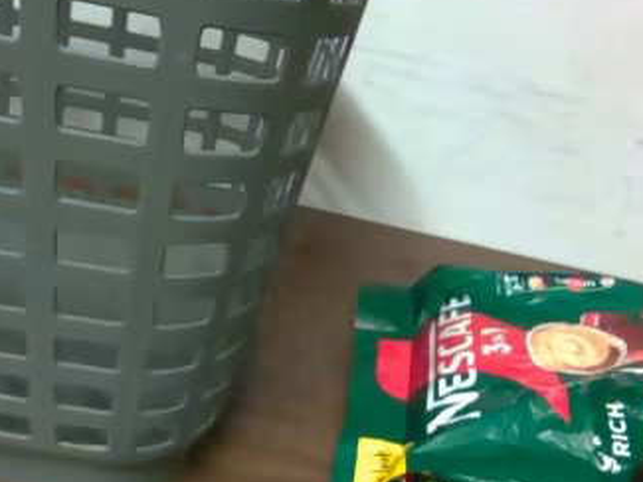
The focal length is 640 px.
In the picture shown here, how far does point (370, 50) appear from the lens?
0.573m

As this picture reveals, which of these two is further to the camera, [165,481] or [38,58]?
[165,481]

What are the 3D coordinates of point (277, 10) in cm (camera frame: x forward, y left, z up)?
(16.8, 1.1, 5.9)

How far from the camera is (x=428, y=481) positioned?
29.0 centimetres

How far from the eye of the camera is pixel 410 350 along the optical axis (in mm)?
410

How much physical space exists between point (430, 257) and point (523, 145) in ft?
0.436

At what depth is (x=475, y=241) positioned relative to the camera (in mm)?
650

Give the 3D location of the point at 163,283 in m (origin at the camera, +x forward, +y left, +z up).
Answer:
(0.210, 0.053, -0.014)

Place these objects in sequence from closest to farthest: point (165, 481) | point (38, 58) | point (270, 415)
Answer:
point (38, 58) → point (165, 481) → point (270, 415)

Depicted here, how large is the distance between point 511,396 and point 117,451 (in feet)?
0.605

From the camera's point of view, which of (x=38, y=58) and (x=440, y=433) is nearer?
(x=38, y=58)

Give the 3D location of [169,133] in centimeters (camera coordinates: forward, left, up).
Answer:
(17.9, 4.3, 3.0)

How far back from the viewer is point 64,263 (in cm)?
20.0

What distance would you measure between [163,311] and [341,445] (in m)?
0.149

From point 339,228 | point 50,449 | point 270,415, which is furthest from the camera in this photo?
point 339,228

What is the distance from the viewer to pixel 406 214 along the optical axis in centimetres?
64.0

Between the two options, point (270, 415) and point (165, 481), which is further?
point (270, 415)

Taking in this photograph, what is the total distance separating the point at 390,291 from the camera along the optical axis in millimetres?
463

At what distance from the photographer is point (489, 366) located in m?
0.336

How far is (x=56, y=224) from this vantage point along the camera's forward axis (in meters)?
0.192

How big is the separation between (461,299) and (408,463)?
14.6 cm

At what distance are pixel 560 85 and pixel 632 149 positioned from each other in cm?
9.1

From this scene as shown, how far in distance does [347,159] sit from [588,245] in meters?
0.251
